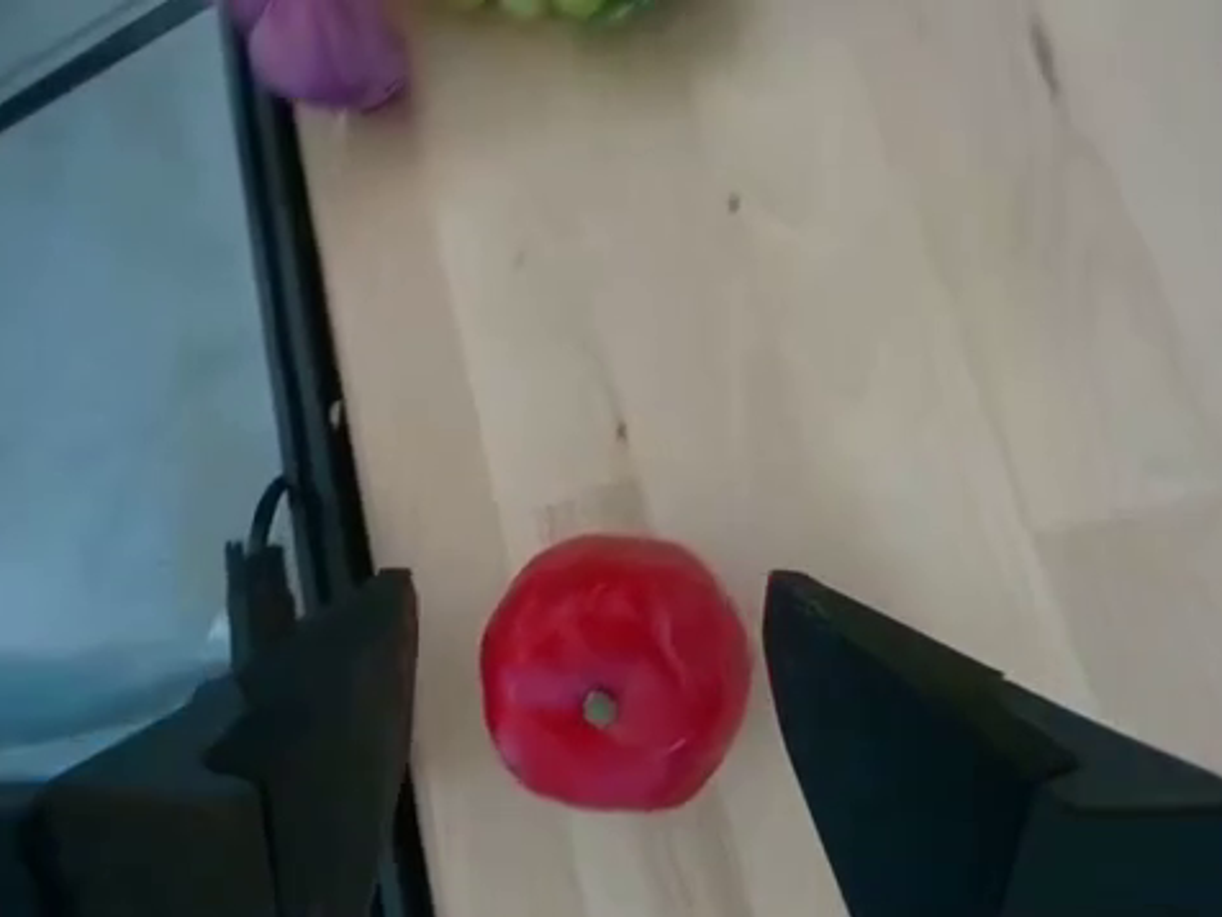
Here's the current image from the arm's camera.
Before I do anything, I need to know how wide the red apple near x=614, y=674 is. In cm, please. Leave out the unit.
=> 6.2
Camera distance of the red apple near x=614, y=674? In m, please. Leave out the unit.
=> 0.184
